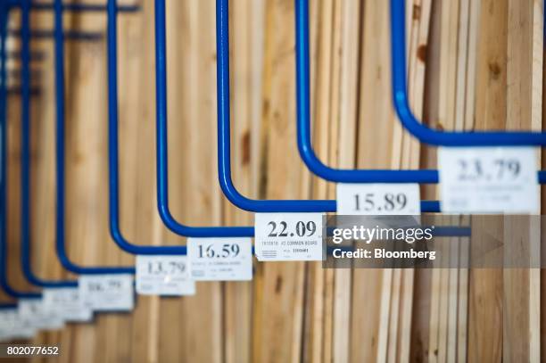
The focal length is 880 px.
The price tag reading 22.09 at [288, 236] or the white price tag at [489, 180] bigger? white price tag
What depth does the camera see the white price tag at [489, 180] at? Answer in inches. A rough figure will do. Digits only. 37
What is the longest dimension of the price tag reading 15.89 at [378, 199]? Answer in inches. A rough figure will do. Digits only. 4
